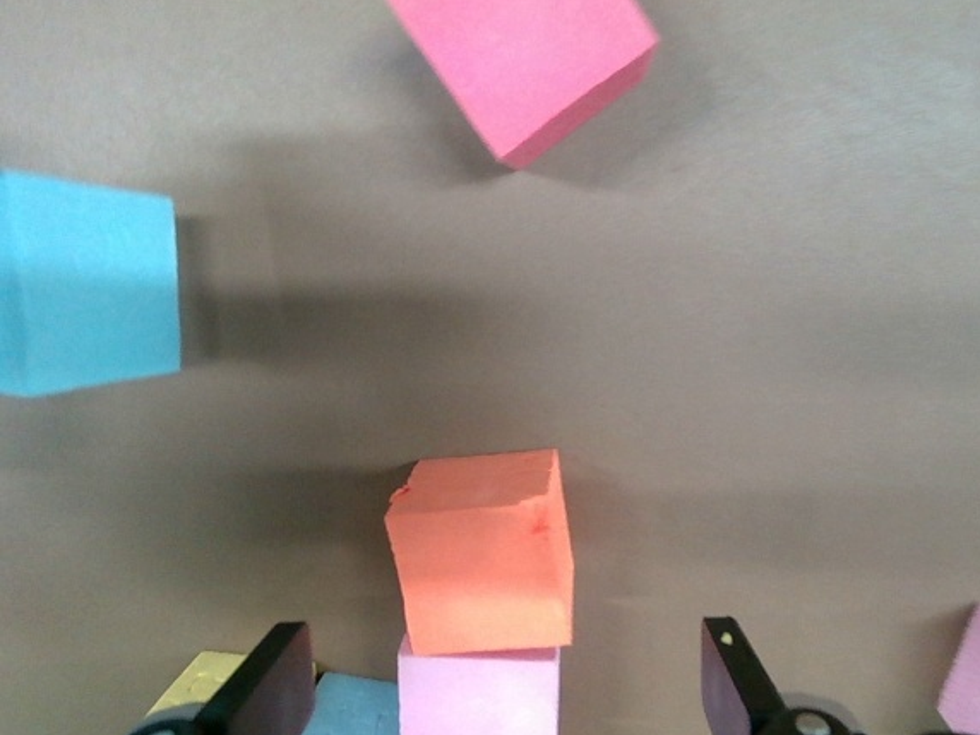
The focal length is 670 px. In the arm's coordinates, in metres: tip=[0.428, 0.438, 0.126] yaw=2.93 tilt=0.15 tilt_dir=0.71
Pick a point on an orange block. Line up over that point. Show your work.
Orange block: pixel (478, 552)
Spot straight below the gripper: (538, 506)
Offset right in the picture ≈ -0.022 m
Offset up in the picture ≈ -0.017 m
Picture right, in the arm's axes = (cos(yaw), sin(yaw)) = (cos(2.93), sin(2.93)) = (-0.978, 0.210)
Picture up, in the arm's axes = (-sin(yaw), cos(yaw)) = (-0.210, -0.978)
Move = offset right * picture right + offset up * picture up = -0.022 * (-0.978, 0.210) + (-0.017) * (-0.210, -0.978) = (0.025, 0.012) m
Target = tip + move = (0.428, 0.438) + (0.025, 0.012) = (0.453, 0.450) m
Length of the move = sqrt(0.025^2 + 0.012^2) = 0.028 m
Lined up before the move (within 0.02 m)? 0.028 >= 0.02, so no
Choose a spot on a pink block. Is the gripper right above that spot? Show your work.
Pink block: pixel (478, 717)
Spot straight below the gripper: (538, 506)
Offset right in the picture ≈ -0.025 m
Offset up in the picture ≈ -0.089 m
Picture right, in the arm's axes = (cos(yaw), sin(yaw)) = (cos(2.93), sin(2.93)) = (-0.978, 0.210)
Picture up, in the arm's axes = (-sin(yaw), cos(yaw)) = (-0.210, -0.978)
Move = offset right * picture right + offset up * picture up = -0.025 * (-0.978, 0.210) + (-0.089) * (-0.210, -0.978) = (0.043, 0.082) m
Target = tip + move = (0.428, 0.438) + (0.043, 0.082) = (0.471, 0.520) m
Length of the move = sqrt(0.043^2 + 0.082^2) = 0.093 m
Lined up (within 0.02 m)? 0.093 >= 0.02, so no
